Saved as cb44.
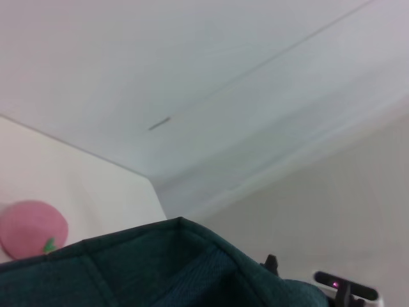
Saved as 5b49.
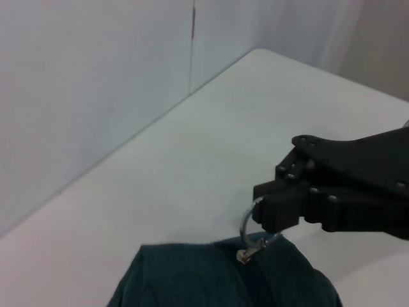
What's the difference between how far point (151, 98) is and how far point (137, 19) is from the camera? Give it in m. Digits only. 0.103
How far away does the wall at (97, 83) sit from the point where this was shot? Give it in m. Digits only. 0.439
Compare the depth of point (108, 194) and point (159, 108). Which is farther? point (159, 108)
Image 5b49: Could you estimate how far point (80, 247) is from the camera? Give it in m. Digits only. 0.417
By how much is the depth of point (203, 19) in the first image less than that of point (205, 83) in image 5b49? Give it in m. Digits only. 0.201
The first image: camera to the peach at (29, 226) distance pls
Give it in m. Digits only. 0.406
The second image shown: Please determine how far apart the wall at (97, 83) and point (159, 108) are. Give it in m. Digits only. 0.150
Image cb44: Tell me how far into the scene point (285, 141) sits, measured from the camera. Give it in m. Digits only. 1.049
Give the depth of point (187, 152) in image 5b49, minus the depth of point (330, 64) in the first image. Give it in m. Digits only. -0.179
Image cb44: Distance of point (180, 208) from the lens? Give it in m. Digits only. 1.240
